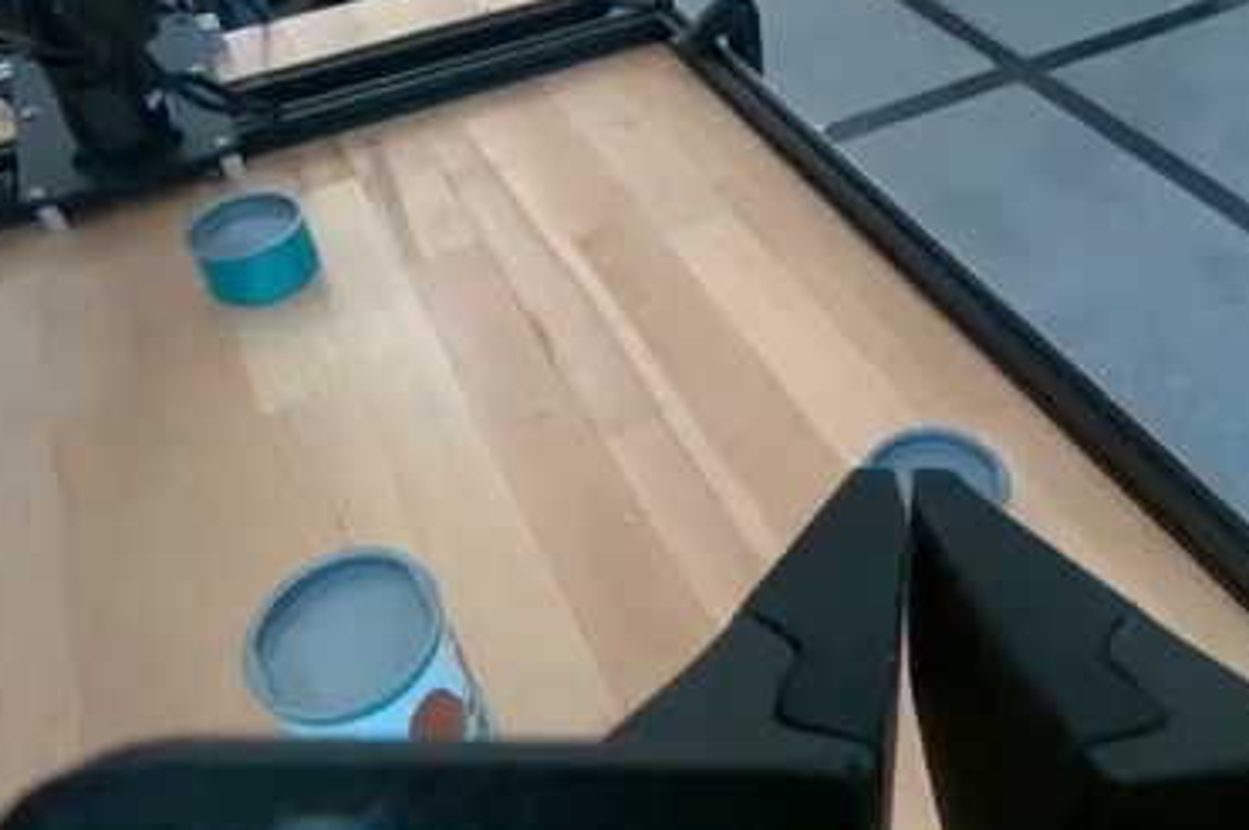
Find the true width of the low teal can at pixel column 251, row 237.
Approximately 2.3 inches.

What's the depth of the low teal can at pixel column 251, row 237 in this frame?
Depth: 24.2 inches.

